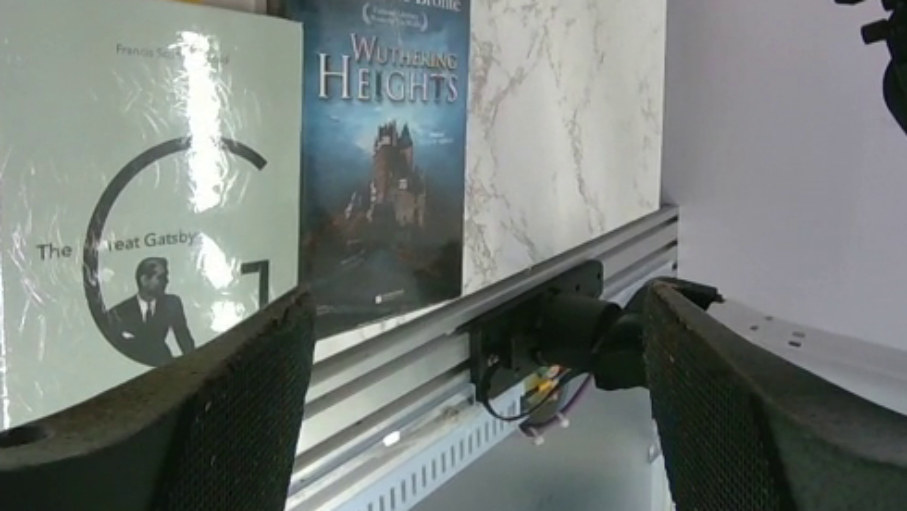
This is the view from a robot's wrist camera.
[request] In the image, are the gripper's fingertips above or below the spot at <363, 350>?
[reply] Above
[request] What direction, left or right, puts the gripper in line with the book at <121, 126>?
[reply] Left
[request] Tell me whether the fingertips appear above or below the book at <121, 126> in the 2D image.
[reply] Below
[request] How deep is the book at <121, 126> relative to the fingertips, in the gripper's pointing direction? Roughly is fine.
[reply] 13 cm
